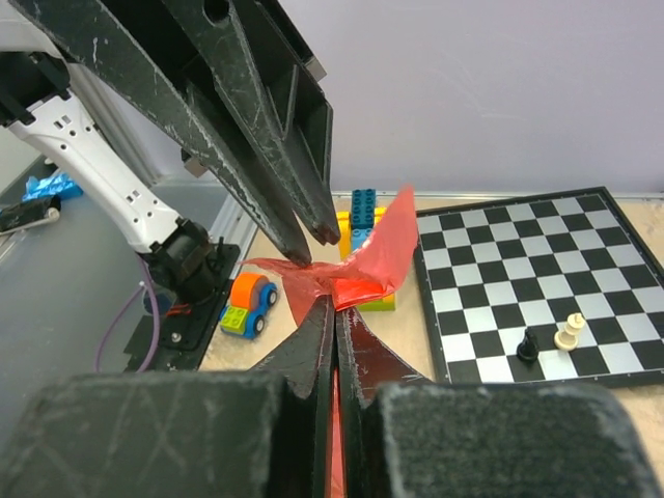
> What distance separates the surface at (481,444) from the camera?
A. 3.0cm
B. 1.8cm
A. 3.0cm
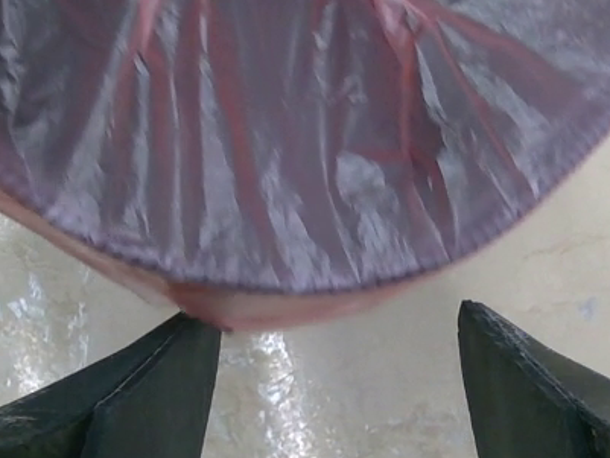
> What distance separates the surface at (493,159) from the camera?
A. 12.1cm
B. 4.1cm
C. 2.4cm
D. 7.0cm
A. 12.1cm
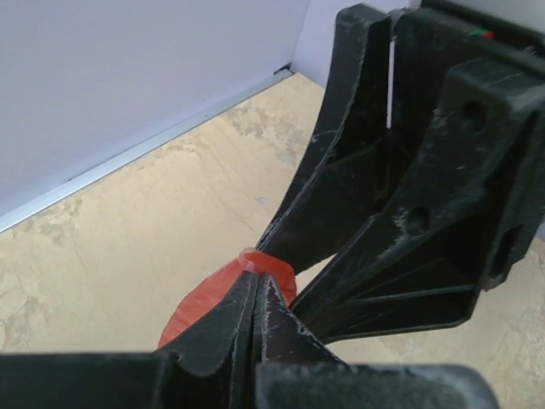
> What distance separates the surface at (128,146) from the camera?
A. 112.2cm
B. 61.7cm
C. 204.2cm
B. 61.7cm
